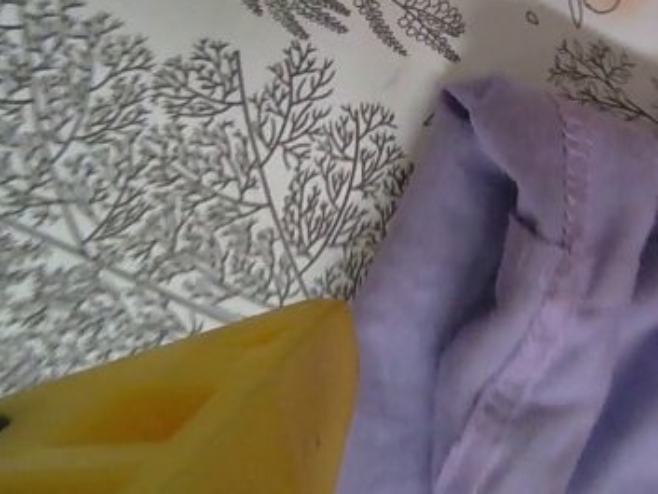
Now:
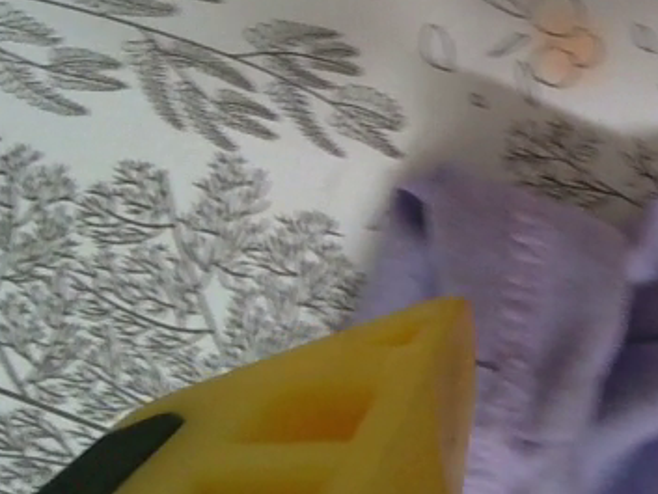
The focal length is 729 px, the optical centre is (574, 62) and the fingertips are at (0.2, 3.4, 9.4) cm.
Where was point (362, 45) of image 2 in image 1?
out of view
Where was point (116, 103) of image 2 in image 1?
out of view
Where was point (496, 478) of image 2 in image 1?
[554, 342]
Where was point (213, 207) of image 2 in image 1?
[282, 90]
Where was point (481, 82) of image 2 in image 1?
[536, 2]
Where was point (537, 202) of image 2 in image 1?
[584, 110]
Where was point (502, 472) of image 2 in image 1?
[560, 336]
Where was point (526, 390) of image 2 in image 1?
[586, 265]
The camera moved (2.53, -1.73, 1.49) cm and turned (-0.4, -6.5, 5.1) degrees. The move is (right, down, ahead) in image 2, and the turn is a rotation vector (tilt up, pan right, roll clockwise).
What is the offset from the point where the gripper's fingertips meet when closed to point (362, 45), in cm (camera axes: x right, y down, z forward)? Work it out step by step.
Same point in image 1: out of view, so can't triangulate
Depth: about 13.2 cm
Right of the camera = (x - centre x) * depth / focal length = (362 - 574) * 13.2 / 729 = -3.8 cm
Down from the camera = (y - centre y) * depth / focal length = (45 - 62) * 13.2 / 729 = -0.3 cm
From the fingertips = (right, down, depth) - fingertips = (-3.8, -0.3, 13.2) - (0.2, 3.4, 9.4) = (-4.0, -3.7, 3.8) cm
Is that point where the fingertips would close? no
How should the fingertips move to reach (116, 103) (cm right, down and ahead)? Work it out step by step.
Same point in image 1: out of view, so can't triangulate
Depth: about 12.6 cm
Right of the camera = (x - centre x) * depth / focal length = (116 - 574) * 12.6 / 729 = -7.9 cm
Down from the camera = (y - centre y) * depth / focal length = (103 - 62) * 12.6 / 729 = 0.7 cm
From the fingertips = (right, down, depth) - fingertips = (-7.9, 0.7, 12.6) - (0.2, 3.4, 9.4) = (-8.1, -2.7, 3.2) cm
Is that point where the fingertips would close? no
